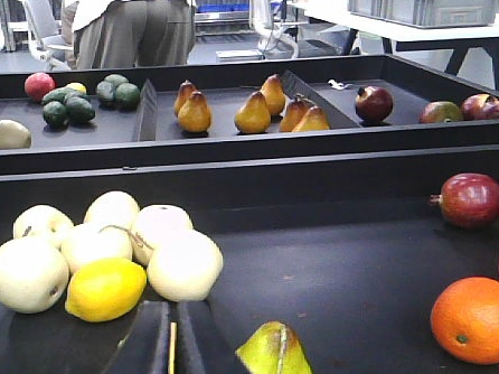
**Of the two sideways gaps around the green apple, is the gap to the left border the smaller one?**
yes

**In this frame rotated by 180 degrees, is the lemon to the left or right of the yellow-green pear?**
right

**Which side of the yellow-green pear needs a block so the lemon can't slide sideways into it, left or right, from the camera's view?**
left

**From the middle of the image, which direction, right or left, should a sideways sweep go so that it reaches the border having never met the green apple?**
right

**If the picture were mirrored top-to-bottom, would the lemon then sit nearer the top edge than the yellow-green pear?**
no

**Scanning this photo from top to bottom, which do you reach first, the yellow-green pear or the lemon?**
the lemon

